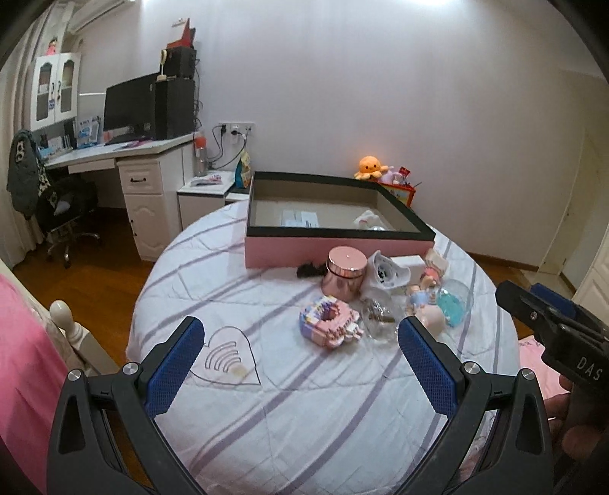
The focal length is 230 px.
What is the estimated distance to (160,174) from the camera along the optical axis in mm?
987

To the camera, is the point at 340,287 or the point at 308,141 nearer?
the point at 340,287

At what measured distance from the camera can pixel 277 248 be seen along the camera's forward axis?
28.9cm

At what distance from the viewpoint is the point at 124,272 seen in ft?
3.87

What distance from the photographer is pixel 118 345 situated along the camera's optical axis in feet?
2.59

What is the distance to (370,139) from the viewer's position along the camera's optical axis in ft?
4.44

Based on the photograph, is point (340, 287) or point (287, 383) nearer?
point (287, 383)

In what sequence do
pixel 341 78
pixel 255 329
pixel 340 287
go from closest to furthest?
pixel 255 329
pixel 340 287
pixel 341 78

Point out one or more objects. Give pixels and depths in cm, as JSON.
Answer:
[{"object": "brick toy", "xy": [329, 322], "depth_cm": 21.1}, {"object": "packet", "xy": [301, 219], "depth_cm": 34.7}]

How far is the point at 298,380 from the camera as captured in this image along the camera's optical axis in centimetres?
17.7

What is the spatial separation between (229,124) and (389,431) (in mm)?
1615

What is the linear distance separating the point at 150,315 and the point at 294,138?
141.9 centimetres

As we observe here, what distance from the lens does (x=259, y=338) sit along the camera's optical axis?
8.23 inches

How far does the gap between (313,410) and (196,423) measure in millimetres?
93

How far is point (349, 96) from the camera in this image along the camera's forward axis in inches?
47.42

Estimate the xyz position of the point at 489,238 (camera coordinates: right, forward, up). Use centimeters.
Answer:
(180.6, 167.6, 11.2)

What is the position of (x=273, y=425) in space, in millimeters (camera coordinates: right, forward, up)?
(-19, 140, -132)

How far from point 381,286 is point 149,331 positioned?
0.835ft
